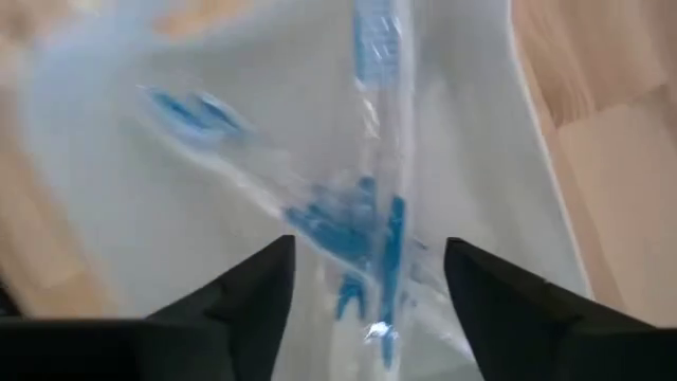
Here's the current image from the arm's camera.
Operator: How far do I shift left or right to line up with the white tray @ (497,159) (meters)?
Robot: right by 0.061
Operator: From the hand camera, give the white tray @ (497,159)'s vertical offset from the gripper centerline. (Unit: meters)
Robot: up by 0.016
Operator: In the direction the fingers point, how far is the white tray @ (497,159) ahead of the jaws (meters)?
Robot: 0.054
